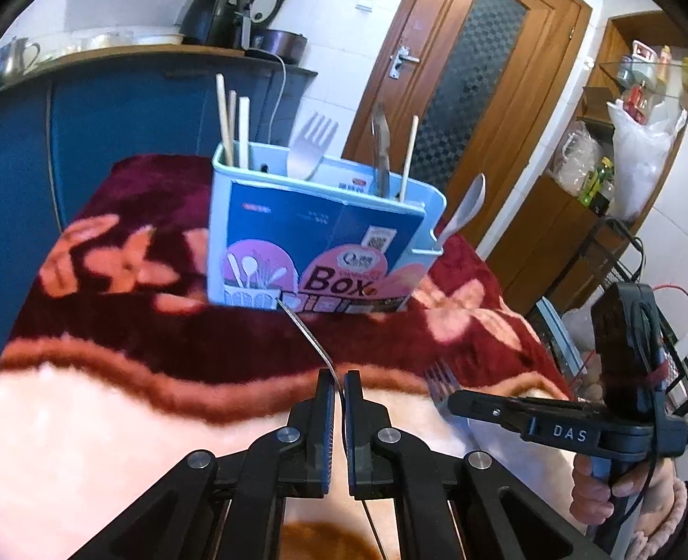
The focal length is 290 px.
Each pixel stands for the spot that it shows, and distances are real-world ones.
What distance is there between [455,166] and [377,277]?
133.1 centimetres

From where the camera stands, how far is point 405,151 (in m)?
1.31

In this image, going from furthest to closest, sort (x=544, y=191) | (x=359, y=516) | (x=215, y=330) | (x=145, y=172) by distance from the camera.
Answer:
(x=544, y=191)
(x=145, y=172)
(x=215, y=330)
(x=359, y=516)

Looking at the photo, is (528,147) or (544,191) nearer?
(544,191)

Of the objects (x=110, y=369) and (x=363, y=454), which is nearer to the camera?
(x=363, y=454)

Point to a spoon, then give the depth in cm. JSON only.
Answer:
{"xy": [465, 206], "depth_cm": 22.1}

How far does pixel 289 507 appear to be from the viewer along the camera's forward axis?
0.12 meters

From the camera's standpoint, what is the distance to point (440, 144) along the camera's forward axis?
1257mm

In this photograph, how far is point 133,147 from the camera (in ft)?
1.55

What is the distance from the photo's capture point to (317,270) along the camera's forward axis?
0.656ft

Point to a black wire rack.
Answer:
[591, 251]

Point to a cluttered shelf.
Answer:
(629, 137)

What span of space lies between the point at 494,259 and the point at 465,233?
253 millimetres

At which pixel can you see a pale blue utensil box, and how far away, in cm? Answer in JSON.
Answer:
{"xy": [320, 244], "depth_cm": 18.3}

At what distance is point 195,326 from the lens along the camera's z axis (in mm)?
187

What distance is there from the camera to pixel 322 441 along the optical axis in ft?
0.24

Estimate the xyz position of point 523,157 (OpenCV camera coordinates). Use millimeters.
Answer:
(901, -635, 1159)

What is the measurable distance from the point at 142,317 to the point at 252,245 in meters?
0.10

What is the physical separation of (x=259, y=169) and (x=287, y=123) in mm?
1287

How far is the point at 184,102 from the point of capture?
1.822 ft

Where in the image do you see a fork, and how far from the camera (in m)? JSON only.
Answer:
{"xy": [311, 141], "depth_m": 0.202}

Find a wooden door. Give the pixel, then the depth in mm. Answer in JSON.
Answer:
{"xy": [460, 76], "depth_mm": 1028}

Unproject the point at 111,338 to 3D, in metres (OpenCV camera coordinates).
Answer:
(-0.164, 0.037, 0.152)
